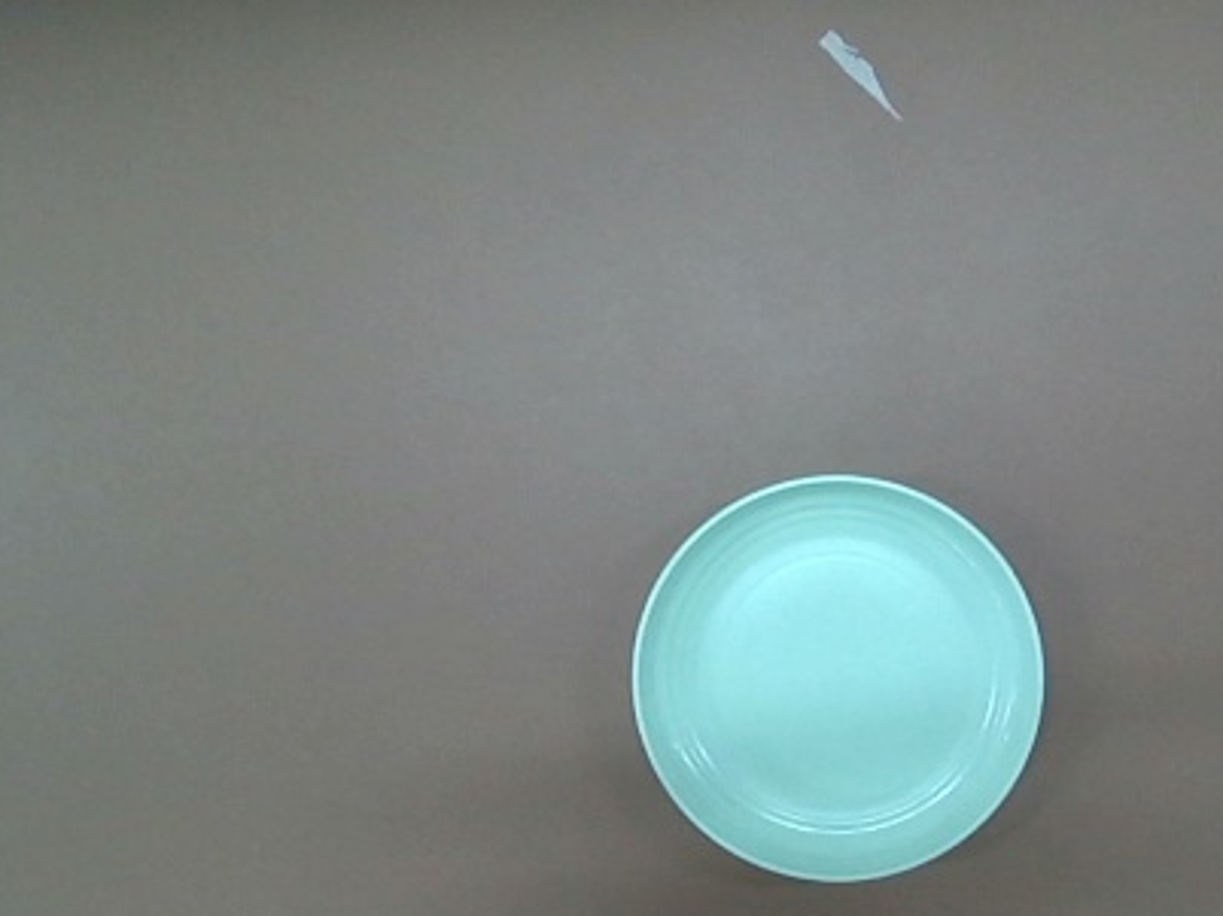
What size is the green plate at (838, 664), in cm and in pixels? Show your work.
Physical size: about 19.6 cm
Edges: (634, 678), (1041, 678)
Size in pixels = 1041 - 634 = 407 px
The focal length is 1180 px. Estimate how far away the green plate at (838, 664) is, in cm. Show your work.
Depth = focal length * physical size / size in pixels = 1180 * 19.6 / 407 = 56.8 cm
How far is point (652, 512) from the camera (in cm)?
58.9
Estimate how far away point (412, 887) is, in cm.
60.6
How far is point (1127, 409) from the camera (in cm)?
58.0
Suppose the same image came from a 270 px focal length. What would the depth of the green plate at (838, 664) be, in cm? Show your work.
Depth = focal length * physical size / size in pixels = 270 * 19.6 / 407 = 13.0 cm
